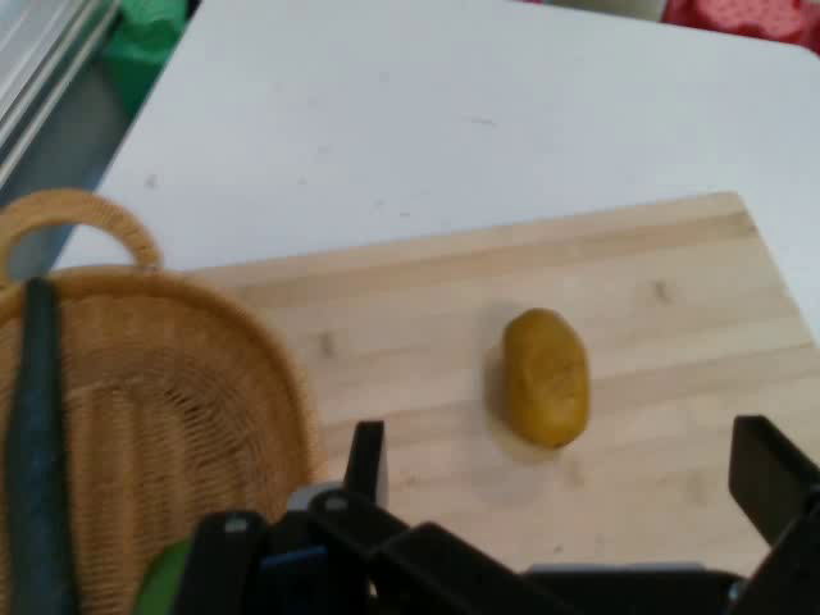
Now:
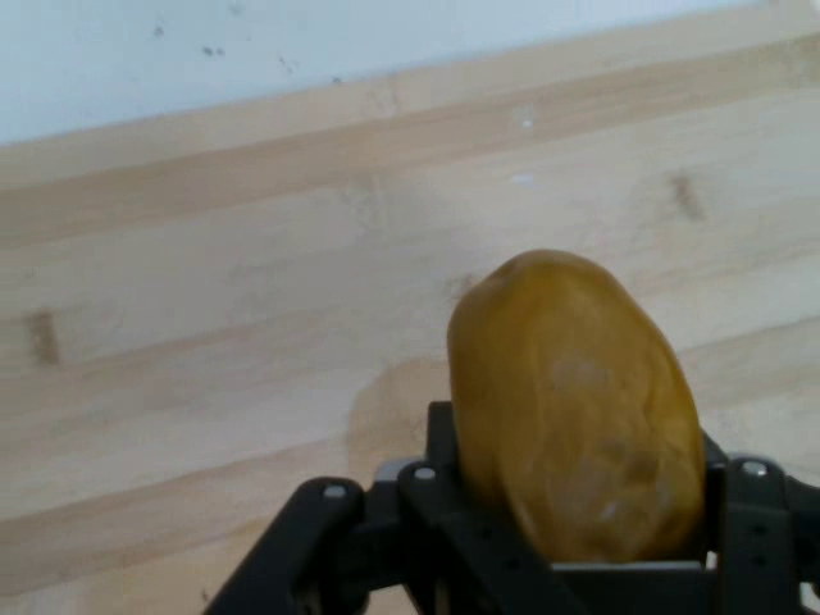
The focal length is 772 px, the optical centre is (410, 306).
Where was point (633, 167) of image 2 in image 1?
[633, 276]
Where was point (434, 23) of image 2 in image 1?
[525, 201]
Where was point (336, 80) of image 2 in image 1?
[471, 228]
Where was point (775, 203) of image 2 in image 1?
[712, 298]
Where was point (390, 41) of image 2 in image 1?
[500, 210]
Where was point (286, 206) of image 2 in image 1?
[446, 288]
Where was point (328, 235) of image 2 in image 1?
[468, 303]
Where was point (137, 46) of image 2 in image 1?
[368, 210]
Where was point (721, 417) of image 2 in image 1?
[678, 403]
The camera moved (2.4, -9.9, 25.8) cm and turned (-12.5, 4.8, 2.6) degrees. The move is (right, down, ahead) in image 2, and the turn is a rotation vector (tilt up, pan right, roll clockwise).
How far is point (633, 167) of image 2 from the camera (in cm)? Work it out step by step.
In image 1: (633, 276)
Lens distortion: small
Without the rotation = (633, 276) rotated by (12.5, -4.8, -2.6) degrees = (565, 97)
Parallax in y = 97 - 167 = -70 px
Pixels from centre = 97 - 306 = -209 px
Depth = (focal length * move down - pixels from centre * move ahead) / parallax = (772 * (-9.9) - (-209) * 25.8) / (-70) = (-7642.8 - (-5392.2)) / (-70) = -2250.6 / (-70) = 32.2 cm
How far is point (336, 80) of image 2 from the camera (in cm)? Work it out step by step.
In image 1: (471, 228)
Lens distortion: small
Without the rotation = (471, 228) rotated by (12.5, -4.8, -2.6) degrees = (400, 50)
Parallax in x = 400 - 336 = 64 px
Pixels from centre = 400 - 410 = -10 px
Depth = (focal length * move right - pixels from centre * move ahead) / parallax = (772 * 2.4 - (-10) * 25.8) / 64 = (1852.8 - (-258)) / 64 = 2110.8 / 64 = 33.0 cm
